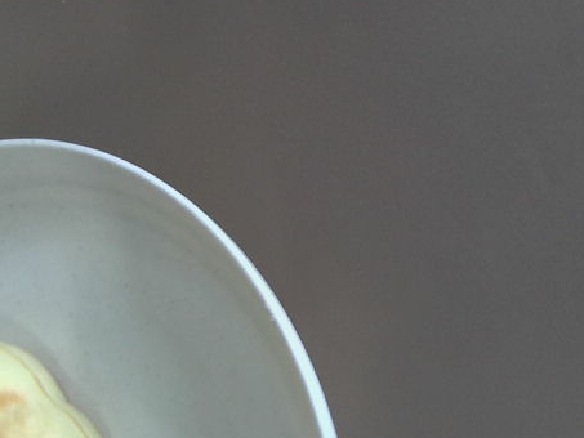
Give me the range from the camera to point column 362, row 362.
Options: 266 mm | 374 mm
266 mm

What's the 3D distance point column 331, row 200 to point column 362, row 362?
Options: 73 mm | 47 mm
73 mm

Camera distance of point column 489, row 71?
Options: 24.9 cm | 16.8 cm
24.9 cm

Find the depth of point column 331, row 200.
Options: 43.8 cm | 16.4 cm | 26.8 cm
26.8 cm

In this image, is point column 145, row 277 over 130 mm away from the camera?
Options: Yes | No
Yes

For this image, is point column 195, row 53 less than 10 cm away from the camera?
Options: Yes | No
No

